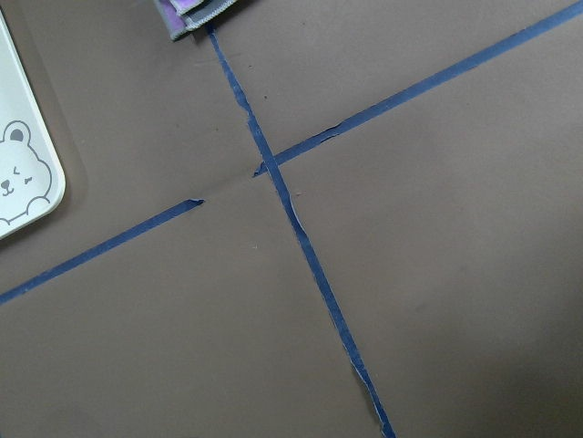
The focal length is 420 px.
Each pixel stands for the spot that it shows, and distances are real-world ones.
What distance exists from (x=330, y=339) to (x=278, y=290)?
6.4 centimetres

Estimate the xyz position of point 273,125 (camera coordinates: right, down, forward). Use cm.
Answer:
(-1.7, -8.5, 38.8)

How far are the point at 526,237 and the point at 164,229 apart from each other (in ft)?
1.060

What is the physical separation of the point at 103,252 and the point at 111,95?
158 mm

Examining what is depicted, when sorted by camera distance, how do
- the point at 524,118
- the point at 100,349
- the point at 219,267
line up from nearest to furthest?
the point at 524,118, the point at 219,267, the point at 100,349

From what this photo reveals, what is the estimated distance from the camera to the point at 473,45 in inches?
13.91

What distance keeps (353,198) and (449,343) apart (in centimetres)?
14.7

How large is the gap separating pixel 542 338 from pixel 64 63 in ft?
1.697

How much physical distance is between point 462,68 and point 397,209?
0.130 m

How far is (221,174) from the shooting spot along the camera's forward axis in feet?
1.306

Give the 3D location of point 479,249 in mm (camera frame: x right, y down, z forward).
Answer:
(156, 27, 351)

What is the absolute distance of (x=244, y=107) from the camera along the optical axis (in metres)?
0.394

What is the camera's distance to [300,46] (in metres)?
0.384

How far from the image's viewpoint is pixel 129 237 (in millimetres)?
418

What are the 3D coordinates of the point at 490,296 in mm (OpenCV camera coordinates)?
(164, 65, 349)

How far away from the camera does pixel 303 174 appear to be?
0.382 metres

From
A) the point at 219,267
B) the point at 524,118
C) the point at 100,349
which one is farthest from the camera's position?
the point at 100,349

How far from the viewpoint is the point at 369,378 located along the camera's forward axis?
369 millimetres

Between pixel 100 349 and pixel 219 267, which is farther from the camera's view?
pixel 100 349

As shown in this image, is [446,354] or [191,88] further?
[191,88]

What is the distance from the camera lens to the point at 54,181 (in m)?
0.433

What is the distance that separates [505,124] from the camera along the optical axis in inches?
13.69

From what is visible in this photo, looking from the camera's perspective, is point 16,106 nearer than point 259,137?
No
